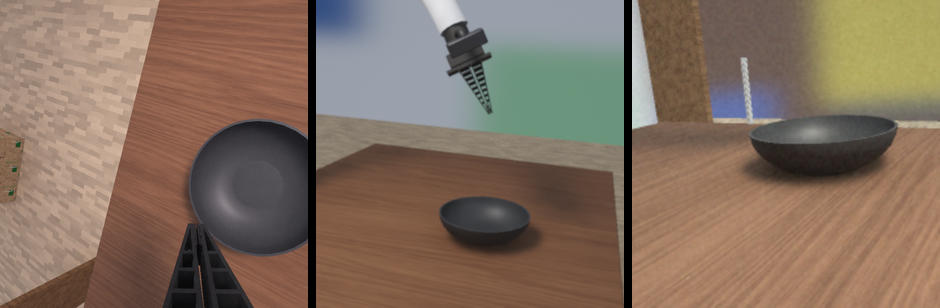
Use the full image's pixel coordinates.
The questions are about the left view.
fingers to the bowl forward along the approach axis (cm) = 19.6
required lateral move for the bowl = right
